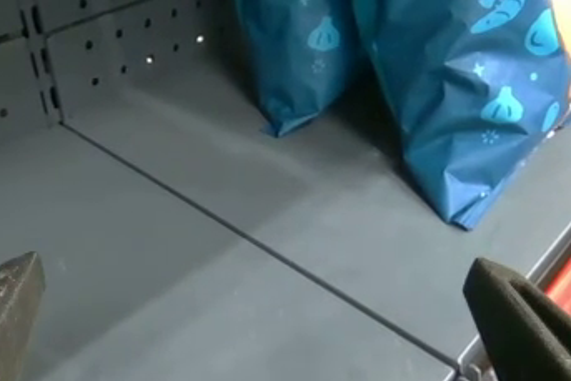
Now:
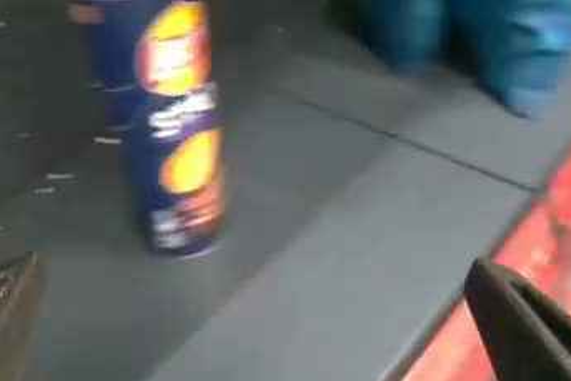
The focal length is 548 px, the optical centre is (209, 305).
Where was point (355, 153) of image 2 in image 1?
[158, 253]
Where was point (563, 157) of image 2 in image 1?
hidden
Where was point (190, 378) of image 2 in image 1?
out of view
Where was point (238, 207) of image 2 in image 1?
out of view
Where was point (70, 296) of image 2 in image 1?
out of view
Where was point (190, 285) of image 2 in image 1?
out of view
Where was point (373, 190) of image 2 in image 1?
[163, 325]
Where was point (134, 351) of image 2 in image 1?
out of view
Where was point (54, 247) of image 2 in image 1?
out of view
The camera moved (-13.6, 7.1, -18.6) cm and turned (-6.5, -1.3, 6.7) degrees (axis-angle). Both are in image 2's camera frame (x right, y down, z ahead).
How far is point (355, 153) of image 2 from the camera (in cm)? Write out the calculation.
Match in image 1: (158, 253)
Lens distortion: small
Without the rotation = (158, 253) rotated by (6.5, 1.3, -6.7) degrees = (160, 195)
Shift in x = 160 − 355 = -195 px
Pixels from centre = 160 − 209 = -49 px
Depth = (focal length × move right − pixels from centre × move ahead) / shift = (548 × (-13.6) − (-49) × (-18.6)) / (-195) = (-7452.8 − 911.4) / (-195) = -8364.2 / (-195) = 42.9 cm
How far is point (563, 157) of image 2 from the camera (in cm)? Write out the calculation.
Match in image 1: hidden, so can't triangulate
Estimated depth ≈ 41.1 cm
